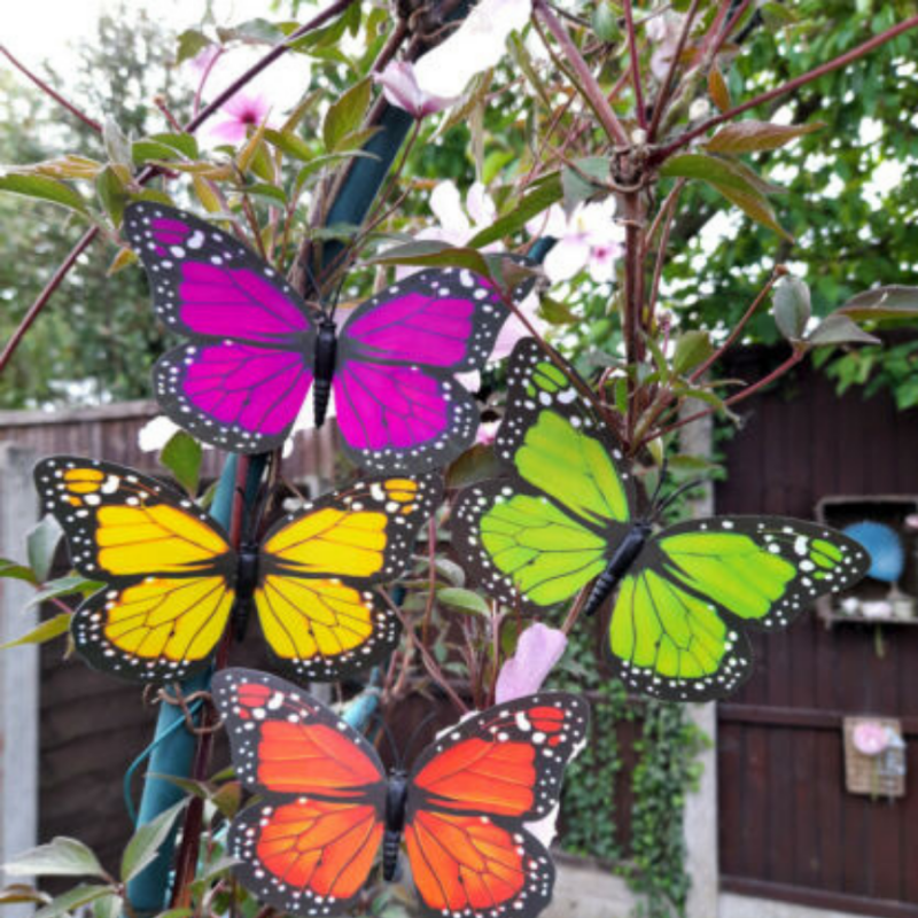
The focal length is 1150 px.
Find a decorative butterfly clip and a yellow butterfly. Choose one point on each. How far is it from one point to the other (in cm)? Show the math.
Decorative butterfly clip: at (622, 549), depth ≈ 53.0 cm
Yellow butterfly: at (214, 576), depth ≈ 50.4 cm
Offset in the image plane ≈ 18.4 cm
Depth offset = 53.0 − 50.4 = 2.6 cm
Total distance = √(offset in the image plane² + depth offset²) = √(18.4² + 2.6²) = 18.6 cm
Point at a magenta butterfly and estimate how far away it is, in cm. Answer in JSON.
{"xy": [306, 350], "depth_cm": 50.4}
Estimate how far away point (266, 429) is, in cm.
49.1
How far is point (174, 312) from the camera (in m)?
0.47
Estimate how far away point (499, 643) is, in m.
0.61
